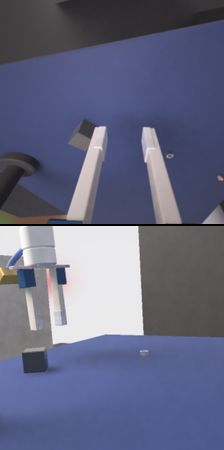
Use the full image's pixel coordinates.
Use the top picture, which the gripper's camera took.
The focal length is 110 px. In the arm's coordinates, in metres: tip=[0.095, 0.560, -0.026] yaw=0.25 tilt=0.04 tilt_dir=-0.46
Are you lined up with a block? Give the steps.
Block: at (82, 135)
Where the gripper would land: (123, 105)
Gap right in the image: about -0.071 m
Gap up in the image: about -0.037 m
Image right, in the arm's axes = (cos(yaw), sin(yaw)) = (cos(0.25), sin(0.25)) = (0.969, 0.247)
Image up, in the arm's axes = (-sin(yaw), cos(yaw)) = (-0.247, 0.969)
Move = gap right * image right + gap up * image up = -0.071 * (0.969, 0.247) + (-0.037) * (-0.247, 0.969) = (-0.060, -0.053) m
New position = tip + move = (0.095, 0.560) + (-0.060, -0.053) = (0.035, 0.507) m
Distance to move = sqrt((-0.060)^2 + (-0.053)^2) = 0.080 m
Lined up (within 0.02 m)? 0.080 >= 0.02, so no
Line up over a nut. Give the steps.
Nut: at (169, 154)
Where the gripper would land: (123, 105)
Gap right in the image: about 0.112 m
Gap up in the image: about -0.143 m
Image right, in the arm's axes = (cos(yaw), sin(yaw)) = (cos(0.25), sin(0.25)) = (0.969, 0.247)
Image up, in the arm's axes = (-sin(yaw), cos(yaw)) = (-0.247, 0.969)
Move = gap right * image right + gap up * image up = 0.112 * (0.969, 0.247) + (-0.143) * (-0.247, 0.969) = (0.144, -0.111) m
New position = tip + move = (0.095, 0.560) + (0.144, -0.111) = (0.239, 0.449) m
Distance to move = sqrt(0.144^2 + (-0.111)^2) = 0.182 m
Lined up to begin with (within 0.02 m)? 0.182 >= 0.02, so no
